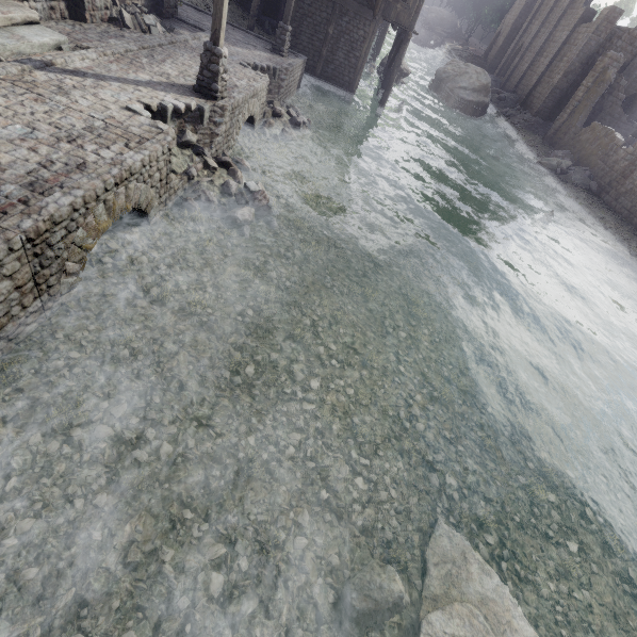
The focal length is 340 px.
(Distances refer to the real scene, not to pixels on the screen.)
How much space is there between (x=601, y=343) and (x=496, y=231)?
22.8ft

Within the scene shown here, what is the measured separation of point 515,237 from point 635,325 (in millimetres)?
6287

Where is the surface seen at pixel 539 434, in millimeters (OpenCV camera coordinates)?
(5523, 2885, 8604)

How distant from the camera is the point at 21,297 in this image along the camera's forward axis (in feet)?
16.1

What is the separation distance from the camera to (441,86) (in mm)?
37647

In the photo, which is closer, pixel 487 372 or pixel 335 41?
pixel 487 372

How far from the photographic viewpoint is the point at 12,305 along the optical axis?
189 inches

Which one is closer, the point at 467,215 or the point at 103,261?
the point at 103,261

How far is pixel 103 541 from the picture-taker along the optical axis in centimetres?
425

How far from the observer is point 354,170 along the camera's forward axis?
50.7 ft

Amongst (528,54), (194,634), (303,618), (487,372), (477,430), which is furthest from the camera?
(528,54)

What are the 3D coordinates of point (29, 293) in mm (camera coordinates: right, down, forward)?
(-4304, -374, 5030)

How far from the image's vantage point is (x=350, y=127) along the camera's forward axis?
63.9 feet

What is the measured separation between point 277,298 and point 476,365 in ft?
19.1

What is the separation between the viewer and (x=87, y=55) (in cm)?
906

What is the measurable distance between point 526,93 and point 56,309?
163 feet

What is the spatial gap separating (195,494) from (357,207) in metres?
11.2

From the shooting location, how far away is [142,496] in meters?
4.69

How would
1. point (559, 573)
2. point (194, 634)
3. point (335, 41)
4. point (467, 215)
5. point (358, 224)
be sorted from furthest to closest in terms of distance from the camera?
1. point (335, 41)
2. point (467, 215)
3. point (358, 224)
4. point (559, 573)
5. point (194, 634)

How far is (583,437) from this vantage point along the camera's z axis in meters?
9.10

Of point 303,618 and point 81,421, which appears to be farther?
point 81,421

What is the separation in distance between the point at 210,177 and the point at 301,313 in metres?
5.00

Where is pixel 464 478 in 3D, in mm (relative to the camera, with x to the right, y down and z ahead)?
(2962, 3239, 6960)
